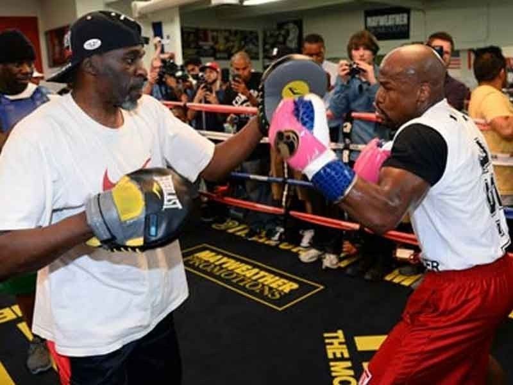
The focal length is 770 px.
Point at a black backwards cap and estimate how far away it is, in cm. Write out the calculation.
Position in the image: (98, 38)
Edge pixels: (47, 79), (131, 18)
Size in the image = √((131 - 47)² + (79 - 18)²) = 104 px
Actual size ≈ 30.1 cm
Depth = focal length · actual size / size in the image = 770 · 30.1 / 104 = 222.9 cm
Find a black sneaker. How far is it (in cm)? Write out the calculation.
Position in the image: (38, 356)
Edge pixels: (36, 335), (39, 372)
Size in the image = √((39 - 36)² + (372 - 335)²) = 37 px
Actual size ≈ 16.2 cm
Depth = focal length · actual size / size in the image = 770 · 16.2 / 37 = 337.1 cm
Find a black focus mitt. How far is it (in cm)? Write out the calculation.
Position in the image: (140, 210)
Edge pixels: (88, 241), (190, 188)
Size in the image = √((190 - 88)² + (241 - 188)²) = 115 px
Actual size ≈ 30.6 cm
Depth = focal length · actual size / size in the image = 770 · 30.6 / 115 = 204.9 cm
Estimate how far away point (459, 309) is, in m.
2.457
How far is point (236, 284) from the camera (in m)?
4.301
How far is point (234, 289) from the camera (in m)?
4.229
